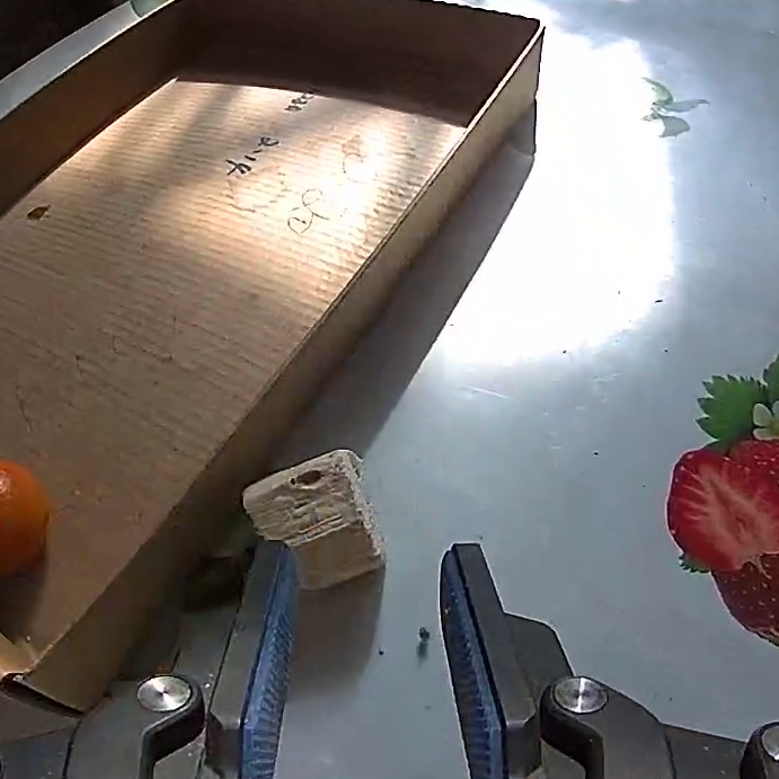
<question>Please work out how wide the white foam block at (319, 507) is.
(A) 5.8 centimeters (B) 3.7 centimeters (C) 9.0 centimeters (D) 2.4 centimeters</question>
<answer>D</answer>
